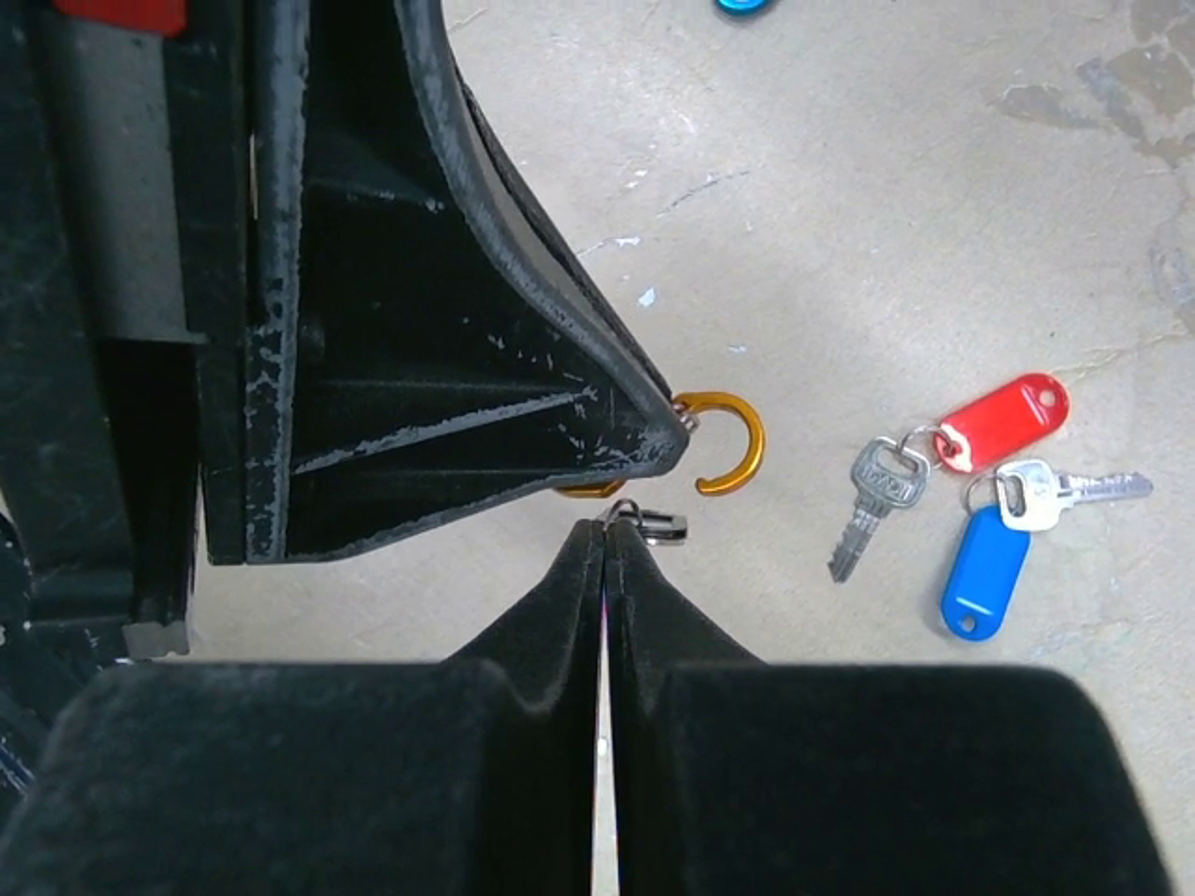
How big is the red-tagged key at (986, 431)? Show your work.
True size ≈ 4.9 cm
Endpoints: (940, 456), (1063, 390)
Apparent size = √((1063 − 940)² + (456 − 390)²) = 140 px
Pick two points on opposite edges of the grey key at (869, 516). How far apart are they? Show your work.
True size ≈ 5.2 cm
Endpoints: (837, 582), (902, 452)
Apparent size = √((902 − 837)² + (582 − 452)²) = 145 px
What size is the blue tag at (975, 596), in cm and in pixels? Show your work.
True size ≈ 4.1 cm
Endpoints: (961, 637), (1002, 525)
Apparent size = √((1002 − 961)² + (637 − 525)²) = 119 px
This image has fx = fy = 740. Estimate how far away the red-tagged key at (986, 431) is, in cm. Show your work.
Depth = focal length × true size / apparent size = 740 × 4.9 / 140 = 25.9 cm
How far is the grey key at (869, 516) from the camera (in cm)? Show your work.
Depth = focal length × true size / apparent size = 740 × 5.2 / 145 = 26.5 cm
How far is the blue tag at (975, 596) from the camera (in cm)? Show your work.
Depth = focal length × true size / apparent size = 740 × 4.1 / 119 = 25.5 cm
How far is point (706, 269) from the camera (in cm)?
26.4
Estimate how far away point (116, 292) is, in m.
0.06
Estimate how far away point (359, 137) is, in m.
0.07
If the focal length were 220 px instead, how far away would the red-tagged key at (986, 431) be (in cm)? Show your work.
Depth = focal length × true size / apparent size = 220 × 4.9 / 140 = 7.7 cm
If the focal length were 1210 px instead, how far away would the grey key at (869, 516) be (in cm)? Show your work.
Depth = focal length × true size / apparent size = 1210 × 5.2 / 145 = 43.4 cm
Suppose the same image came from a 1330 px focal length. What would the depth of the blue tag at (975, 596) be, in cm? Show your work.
Depth = focal length × true size / apparent size = 1330 × 4.1 / 119 = 45.8 cm
